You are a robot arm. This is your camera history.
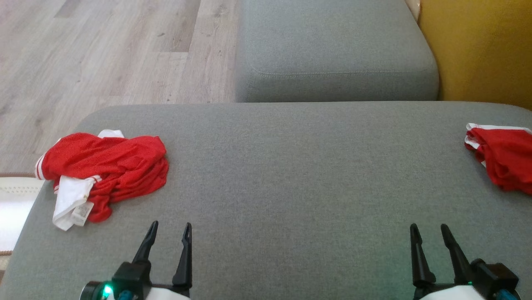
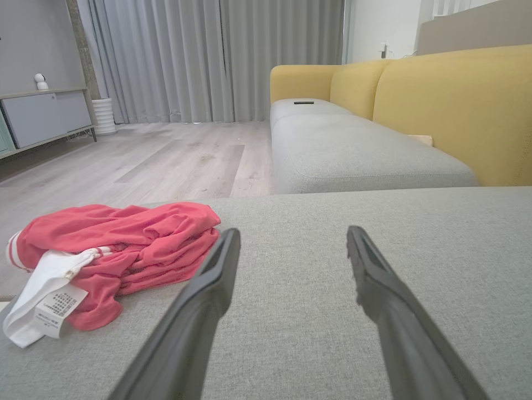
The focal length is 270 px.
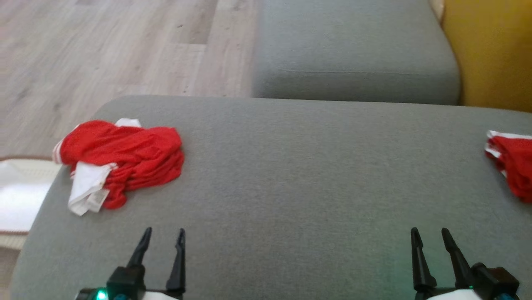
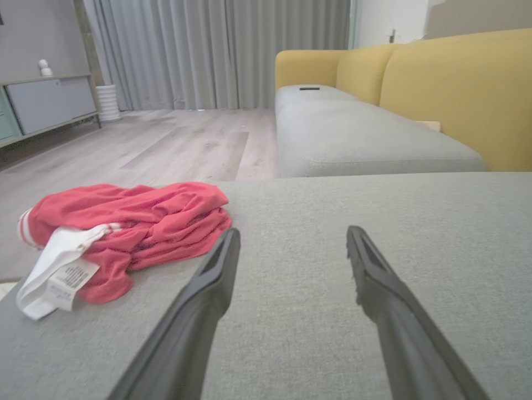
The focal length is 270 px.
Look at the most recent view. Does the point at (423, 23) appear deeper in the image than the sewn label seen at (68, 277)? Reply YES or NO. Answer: YES.
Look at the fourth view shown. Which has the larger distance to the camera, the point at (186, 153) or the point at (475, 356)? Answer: point at (186, 153)
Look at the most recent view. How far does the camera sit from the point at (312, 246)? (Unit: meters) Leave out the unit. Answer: 0.31
